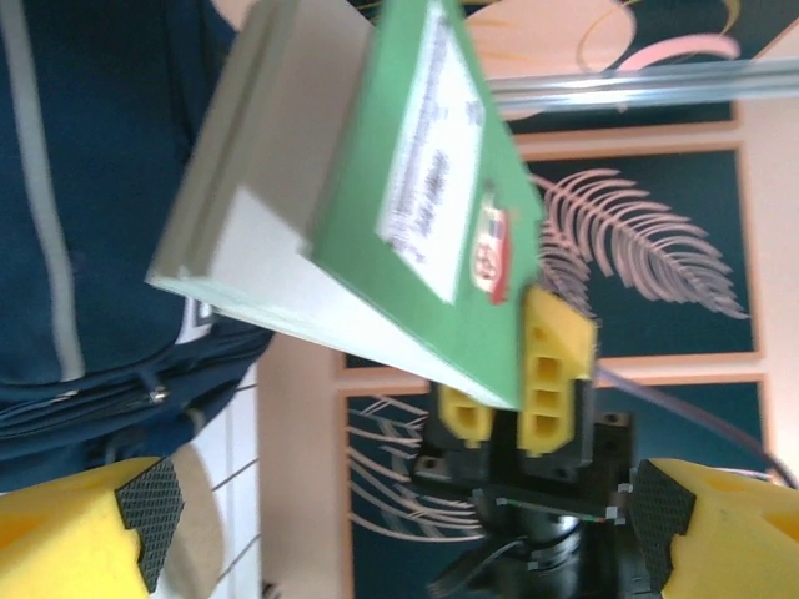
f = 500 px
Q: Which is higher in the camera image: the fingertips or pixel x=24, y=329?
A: pixel x=24, y=329
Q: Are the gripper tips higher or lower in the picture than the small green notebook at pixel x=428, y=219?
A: lower
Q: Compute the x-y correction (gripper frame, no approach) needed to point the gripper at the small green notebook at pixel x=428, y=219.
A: right by 6 mm and up by 38 mm
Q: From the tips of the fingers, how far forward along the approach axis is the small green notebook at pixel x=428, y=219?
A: approx. 45 mm
